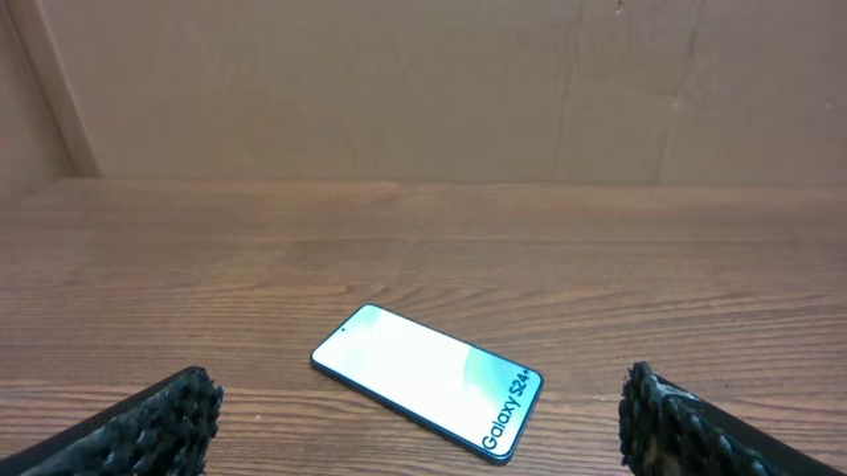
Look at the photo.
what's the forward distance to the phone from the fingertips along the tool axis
15.1 centimeters
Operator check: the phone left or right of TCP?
Right
